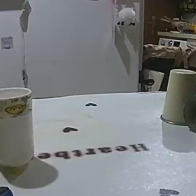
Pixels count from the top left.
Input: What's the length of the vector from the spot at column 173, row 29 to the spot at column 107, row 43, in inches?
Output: About 86.9 inches.
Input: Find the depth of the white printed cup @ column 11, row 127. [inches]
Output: About 13.2 inches.
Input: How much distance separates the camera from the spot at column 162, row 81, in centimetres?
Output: About 146.3 centimetres.
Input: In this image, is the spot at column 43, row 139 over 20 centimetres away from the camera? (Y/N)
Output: Y.
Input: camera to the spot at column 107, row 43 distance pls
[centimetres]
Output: About 131.8 centimetres.
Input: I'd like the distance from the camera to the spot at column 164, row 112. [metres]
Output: About 0.554 metres.
